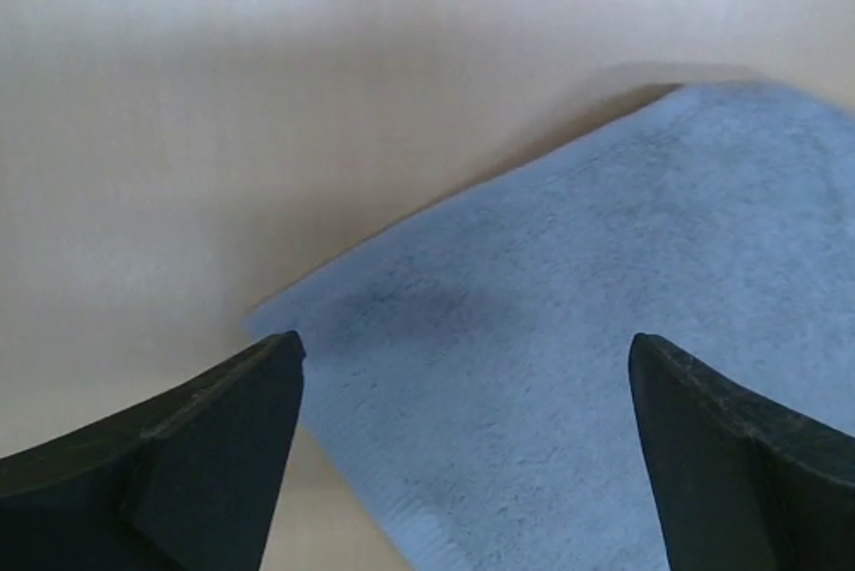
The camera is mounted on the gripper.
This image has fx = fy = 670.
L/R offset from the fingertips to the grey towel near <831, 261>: right 11.1cm
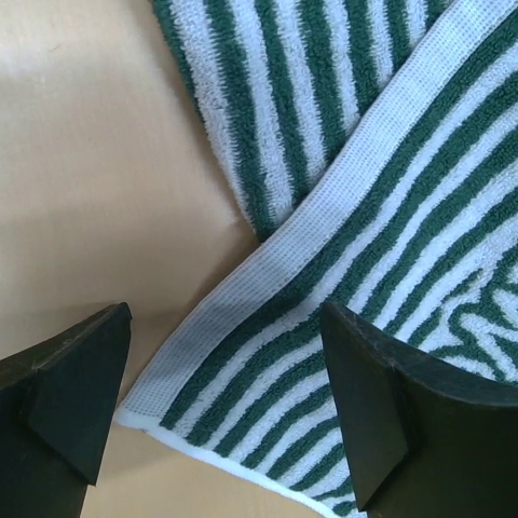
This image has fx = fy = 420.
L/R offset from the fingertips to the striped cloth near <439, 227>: right 8.4cm
